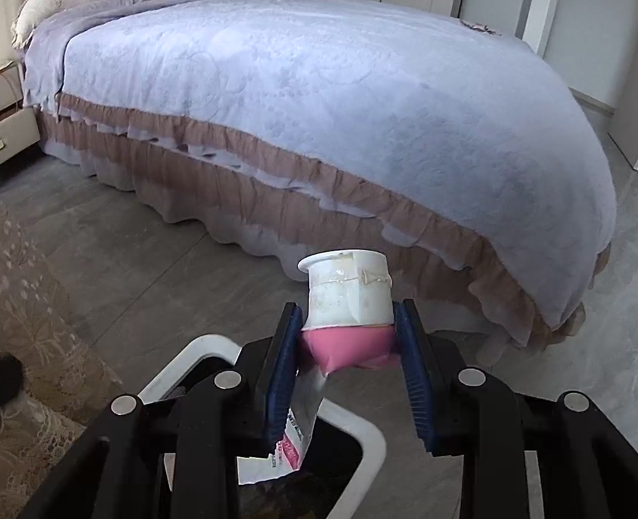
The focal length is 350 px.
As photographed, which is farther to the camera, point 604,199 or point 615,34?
point 615,34

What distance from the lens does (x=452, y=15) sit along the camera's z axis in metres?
2.26

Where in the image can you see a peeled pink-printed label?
(296, 435)

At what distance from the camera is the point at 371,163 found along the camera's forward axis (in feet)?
1.56

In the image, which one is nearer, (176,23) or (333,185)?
(333,185)

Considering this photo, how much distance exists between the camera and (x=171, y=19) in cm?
66.3

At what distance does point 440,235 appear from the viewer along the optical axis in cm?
48.3

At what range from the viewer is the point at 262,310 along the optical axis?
70.4 centimetres

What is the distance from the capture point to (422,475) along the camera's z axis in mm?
478

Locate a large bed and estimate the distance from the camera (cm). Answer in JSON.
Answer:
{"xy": [327, 98], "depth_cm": 45.5}

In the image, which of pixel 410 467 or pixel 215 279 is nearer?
pixel 410 467

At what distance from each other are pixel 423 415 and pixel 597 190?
0.46 m

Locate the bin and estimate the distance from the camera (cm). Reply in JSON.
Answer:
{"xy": [373, 448], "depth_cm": 25.9}

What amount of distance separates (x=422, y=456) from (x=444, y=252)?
1.118 feet

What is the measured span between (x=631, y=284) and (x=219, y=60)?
1.29m

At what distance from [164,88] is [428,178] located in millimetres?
532

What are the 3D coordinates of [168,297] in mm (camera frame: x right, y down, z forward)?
(-322, 85, 706)

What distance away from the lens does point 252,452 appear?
0.236 ft

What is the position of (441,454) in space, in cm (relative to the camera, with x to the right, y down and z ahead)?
(2.6, 4.4, 6.6)

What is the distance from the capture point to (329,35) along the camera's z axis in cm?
49.0
